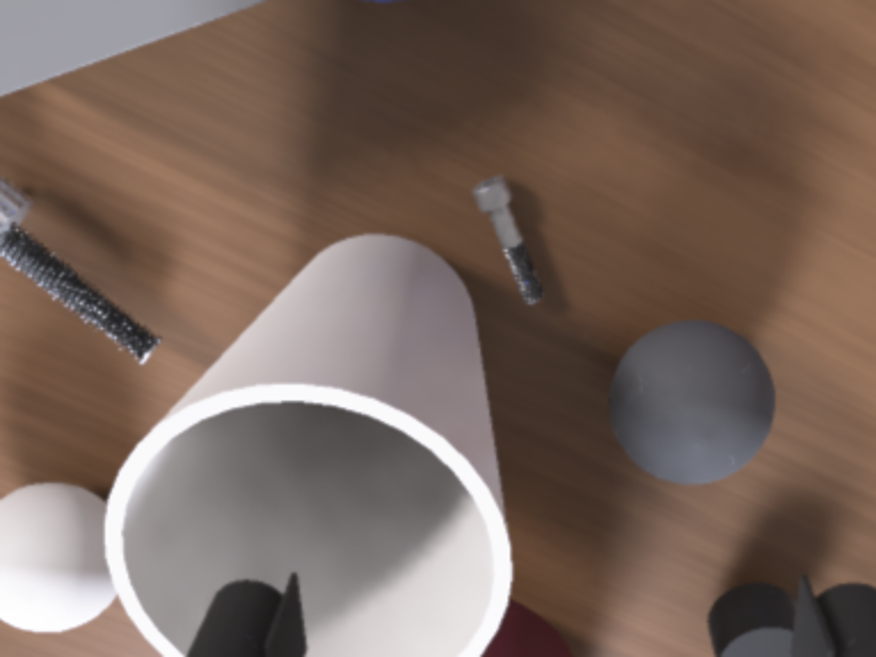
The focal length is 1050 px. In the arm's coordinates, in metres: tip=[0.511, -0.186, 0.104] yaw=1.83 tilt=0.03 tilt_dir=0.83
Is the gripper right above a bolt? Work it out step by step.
Bolt: at (508, 234)
Going straight down, the gripper lands at: (534, 228)
Error right in the picture ~ -0.007 m
Error up in the picture ~ 0.001 m
Picture right, in the arm's axes = (cos(yaw), sin(yaw)) = (cos(1.83), sin(1.83)) = (-0.256, 0.967)
Picture up, in the arm's axes = (-sin(yaw), cos(yaw)) = (-0.967, -0.256)
Move = error right * picture right + error up * picture up = -0.007 * (-0.256, 0.967) + 0.001 * (-0.967, -0.256) = (0.001, -0.007) m
Goal = tip + move = (0.511, -0.186) + (0.001, -0.007) = (0.512, -0.193) m
Distance to move = sqrt(0.001**2 + (-0.007)**2) = 0.007 m
Lined up (within 0.02 m)? 0.007 < 0.02, so yes
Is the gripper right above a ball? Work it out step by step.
Ball: at (691, 401)
Going straight down, the gripper lands at: (534, 228)
Error right in the picture ~ 0.037 m
Error up in the picture ~ -0.031 m
Picture right, in the arm's axes = (cos(yaw), sin(yaw)) = (cos(1.83), sin(1.83)) = (-0.256, 0.967)
Picture up, in the arm's axes = (-sin(yaw), cos(yaw)) = (-0.967, -0.256)
Move = error right * picture right + error up * picture up = 0.037 * (-0.256, 0.967) + (-0.031) * (-0.967, -0.256) = (0.021, 0.044) m
Goal = tip + move = (0.511, -0.186) + (0.021, 0.044) = (0.532, -0.142) m
Distance to move = sqrt(0.021**2 + 0.044**2) = 0.049 m
Lined up (within 0.02 m)? 0.049 >= 0.02, so no
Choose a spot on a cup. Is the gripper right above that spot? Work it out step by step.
Cup: at (332, 484)
Going straight down, the gripper lands at: (534, 228)
Error right in the picture ~ -0.052 m
Error up in the picture ~ -0.051 m
Picture right, in the arm's axes = (cos(yaw), sin(yaw)) = (cos(1.83), sin(1.83)) = (-0.256, 0.967)
Picture up, in the arm's axes = (-sin(yaw), cos(yaw)) = (-0.967, -0.256)
Move = error right * picture right + error up * picture up = -0.052 * (-0.256, 0.967) + (-0.051) * (-0.967, -0.256) = (0.063, -0.037) m
Goal = tip + move = (0.511, -0.186) + (0.063, -0.037) = (0.574, -0.223) m
Distance to move = sqrt(0.063**2 + (-0.037)**2) = 0.073 m
Lined up (within 0.02 m)? 0.073 >= 0.02, so no
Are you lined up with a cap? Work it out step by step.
Cap: at (755, 642)
Going straight down, the gripper lands at: (534, 228)
Error right in the picture ~ 0.064 m
Error up in the picture ~ -0.120 m
Picture right, in the arm's axes = (cos(yaw), sin(yaw)) = (cos(1.83), sin(1.83)) = (-0.256, 0.967)
Picture up, in the arm's axes = (-sin(yaw), cos(yaw)) = (-0.967, -0.256)
Move = error right * picture right + error up * picture up = 0.064 * (-0.256, 0.967) + (-0.120) * (-0.967, -0.256) = (0.100, 0.093) m
Goal = tip + move = (0.511, -0.186) + (0.100, 0.093) = (0.611, -0.093) m
Distance to move = sqrt(0.100**2 + 0.093**2) = 0.137 m
Lined up (within 0.02 m)? 0.137 >= 0.02, so no
